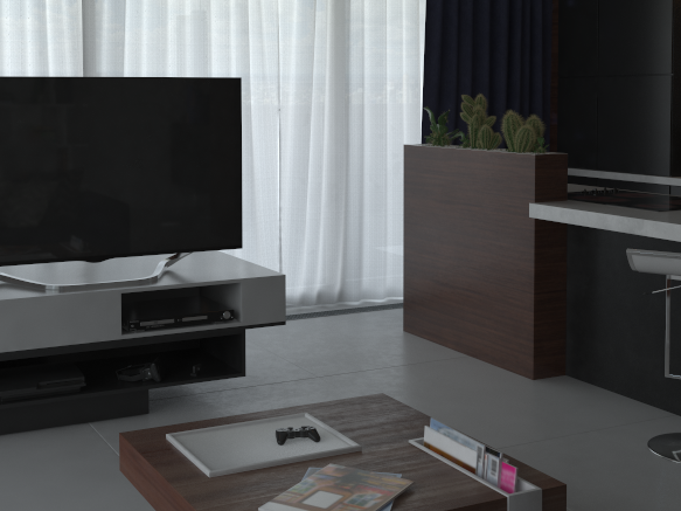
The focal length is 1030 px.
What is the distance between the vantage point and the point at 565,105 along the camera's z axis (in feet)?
21.1

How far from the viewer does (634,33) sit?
587 centimetres

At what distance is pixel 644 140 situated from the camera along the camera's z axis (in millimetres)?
5889

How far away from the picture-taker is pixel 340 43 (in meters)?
5.81

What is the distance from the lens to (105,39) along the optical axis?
521 cm

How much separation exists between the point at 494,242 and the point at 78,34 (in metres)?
2.33

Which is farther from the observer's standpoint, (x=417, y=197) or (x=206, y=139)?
(x=417, y=197)

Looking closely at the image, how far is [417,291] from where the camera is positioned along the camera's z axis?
5.27 meters

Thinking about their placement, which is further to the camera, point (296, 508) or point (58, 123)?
point (58, 123)

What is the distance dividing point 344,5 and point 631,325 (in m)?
2.55

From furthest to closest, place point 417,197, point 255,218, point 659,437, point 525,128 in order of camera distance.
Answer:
point 255,218, point 417,197, point 525,128, point 659,437

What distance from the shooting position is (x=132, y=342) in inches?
152

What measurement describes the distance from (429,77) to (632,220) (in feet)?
8.02

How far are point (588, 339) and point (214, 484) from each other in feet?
8.10

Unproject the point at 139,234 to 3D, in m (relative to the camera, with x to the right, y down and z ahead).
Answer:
(-0.79, -0.08, 4.03)

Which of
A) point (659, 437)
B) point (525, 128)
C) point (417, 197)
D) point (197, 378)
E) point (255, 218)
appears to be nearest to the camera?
point (659, 437)

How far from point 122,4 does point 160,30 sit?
0.83ft

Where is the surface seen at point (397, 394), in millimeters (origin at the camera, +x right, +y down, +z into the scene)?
(230, 560, 4298)

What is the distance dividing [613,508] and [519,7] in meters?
3.86

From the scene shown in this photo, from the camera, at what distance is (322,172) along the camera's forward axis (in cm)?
591

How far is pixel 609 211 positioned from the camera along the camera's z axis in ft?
13.5

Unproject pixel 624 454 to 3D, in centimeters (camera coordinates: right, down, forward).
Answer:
(96, 66, 363)

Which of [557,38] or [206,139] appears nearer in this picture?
[206,139]
